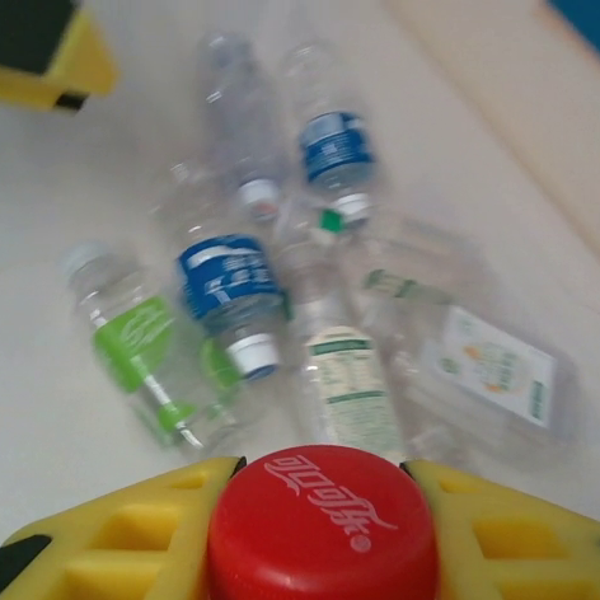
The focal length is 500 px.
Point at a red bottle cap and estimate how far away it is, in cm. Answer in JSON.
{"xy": [320, 526], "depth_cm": 6.5}
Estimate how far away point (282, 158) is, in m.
0.439
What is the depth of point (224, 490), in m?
0.075
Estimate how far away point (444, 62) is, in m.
0.602
